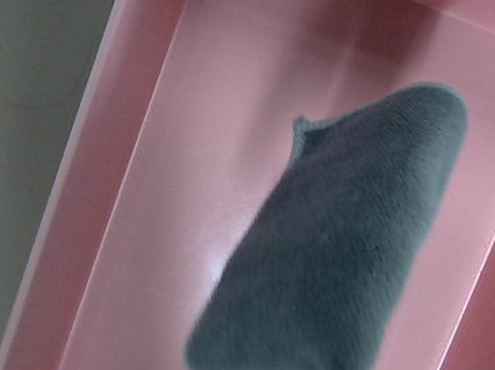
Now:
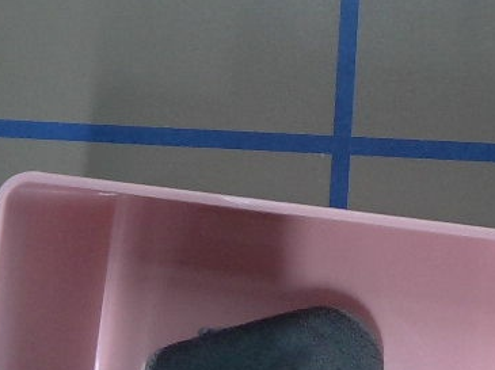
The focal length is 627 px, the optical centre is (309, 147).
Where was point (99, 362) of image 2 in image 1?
[165, 85]
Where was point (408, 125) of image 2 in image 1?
out of view
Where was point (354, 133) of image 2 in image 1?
out of view
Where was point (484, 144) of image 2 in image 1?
out of view
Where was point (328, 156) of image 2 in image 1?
out of view
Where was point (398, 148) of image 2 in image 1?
out of view
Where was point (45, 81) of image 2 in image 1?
out of view
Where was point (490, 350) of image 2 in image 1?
out of view
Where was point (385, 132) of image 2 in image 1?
out of view
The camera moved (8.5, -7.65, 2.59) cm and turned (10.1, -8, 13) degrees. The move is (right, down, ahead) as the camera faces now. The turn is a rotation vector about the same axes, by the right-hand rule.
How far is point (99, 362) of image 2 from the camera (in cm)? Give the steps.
In image 1: (165, 85)
Lens distortion: small
Corrected for the turn = (165, 85) rotated by (-10.1, 8, -13) degrees = (257, 219)
Shift in x = 257 − 99 = 158 px
Pixels from centre = 257 − 309 = -52 px
Depth = (focal length × move right − pixels from centre × move ahead) / shift = (627 × 8.5 − (-52) × 2.59) / 158 = (5329.5 − (-134.68)) / 158 = 5464.18 / 158 = 34.6 cm
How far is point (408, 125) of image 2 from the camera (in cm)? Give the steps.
In image 1: out of view, so can't triangulate
Estimated depth ≈ 34.1 cm
